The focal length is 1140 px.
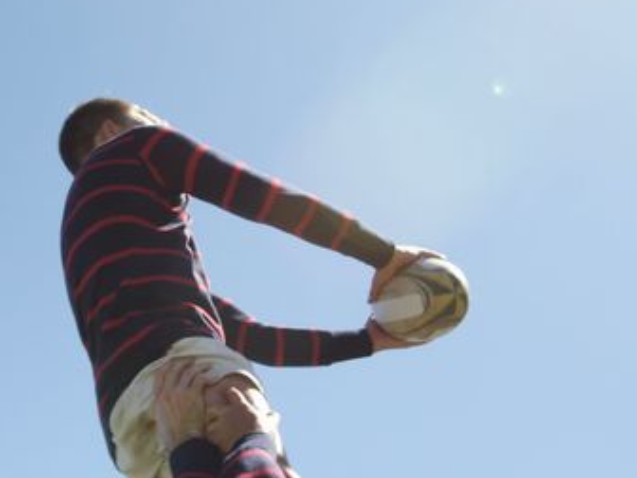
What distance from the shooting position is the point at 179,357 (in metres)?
3.62

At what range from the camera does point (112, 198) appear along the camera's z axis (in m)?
4.13

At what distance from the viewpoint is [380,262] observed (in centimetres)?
389

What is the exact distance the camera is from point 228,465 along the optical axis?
3.05 m

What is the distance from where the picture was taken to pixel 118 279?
13.1 ft

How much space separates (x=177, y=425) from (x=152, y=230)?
0.96 meters

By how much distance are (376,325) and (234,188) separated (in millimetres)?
938

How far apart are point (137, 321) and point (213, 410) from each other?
0.65 m

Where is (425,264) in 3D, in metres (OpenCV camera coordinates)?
(0.36, 0.09, 3.88)

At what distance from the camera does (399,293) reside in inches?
154

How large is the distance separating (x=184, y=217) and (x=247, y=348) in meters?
0.97

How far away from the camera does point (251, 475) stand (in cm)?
296

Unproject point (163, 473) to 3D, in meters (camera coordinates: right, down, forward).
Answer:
(-0.54, 0.82, 3.98)

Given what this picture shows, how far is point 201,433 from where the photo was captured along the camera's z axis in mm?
3352

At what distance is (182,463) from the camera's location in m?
3.20

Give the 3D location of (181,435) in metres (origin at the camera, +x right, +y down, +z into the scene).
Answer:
(-0.41, 0.58, 3.37)
